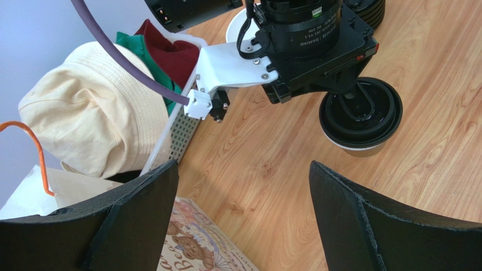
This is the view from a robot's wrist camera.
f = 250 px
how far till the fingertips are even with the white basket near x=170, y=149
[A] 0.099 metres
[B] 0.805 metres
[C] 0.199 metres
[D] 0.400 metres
[C] 0.199 metres
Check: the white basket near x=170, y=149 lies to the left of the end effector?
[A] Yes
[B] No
[A] Yes
